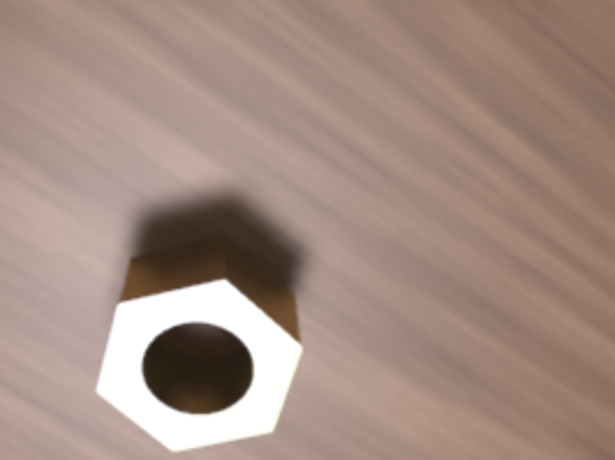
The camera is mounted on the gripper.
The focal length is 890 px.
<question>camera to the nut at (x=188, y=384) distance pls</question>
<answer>20.1 centimetres</answer>
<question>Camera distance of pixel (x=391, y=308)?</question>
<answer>20.6 centimetres</answer>
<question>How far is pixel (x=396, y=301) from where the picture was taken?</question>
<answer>20.6 centimetres</answer>
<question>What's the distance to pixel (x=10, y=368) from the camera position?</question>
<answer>20.8 centimetres</answer>
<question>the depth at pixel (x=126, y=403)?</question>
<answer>18.9 centimetres</answer>
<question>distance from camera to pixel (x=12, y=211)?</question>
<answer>18.9 centimetres</answer>
